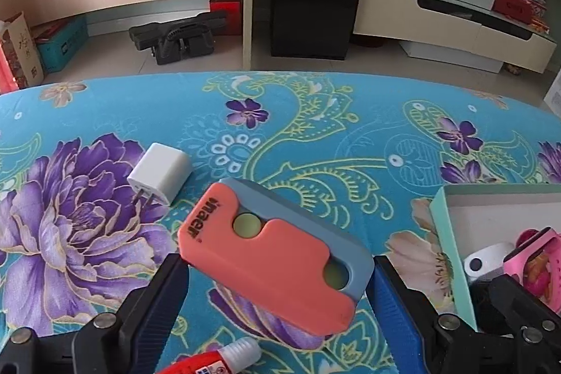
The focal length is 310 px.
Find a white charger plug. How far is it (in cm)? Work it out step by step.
Pixel: (159, 175)
Edge pixels: (147, 194), (176, 148)
Apparent size = √((176 − 147)² + (194 − 148)²) = 54 px
True size ≈ 4.5 cm
Distance from the camera = focal length × true size / apparent size = 310 × 4.5 / 54 = 25.8 cm
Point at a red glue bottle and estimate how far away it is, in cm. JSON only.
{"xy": [199, 373], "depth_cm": 15.1}
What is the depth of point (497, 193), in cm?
24.8
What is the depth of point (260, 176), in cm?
27.0
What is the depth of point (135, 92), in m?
0.342
